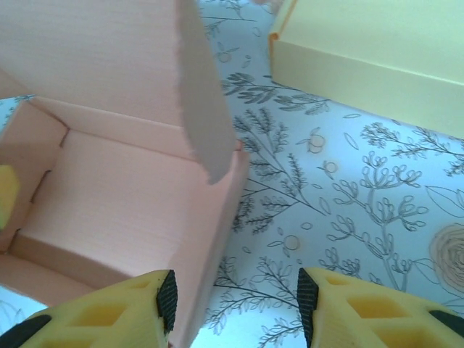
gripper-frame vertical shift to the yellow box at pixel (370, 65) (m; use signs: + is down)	-0.060
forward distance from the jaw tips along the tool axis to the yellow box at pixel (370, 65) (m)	0.098
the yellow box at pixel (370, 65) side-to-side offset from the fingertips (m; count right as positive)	+0.076
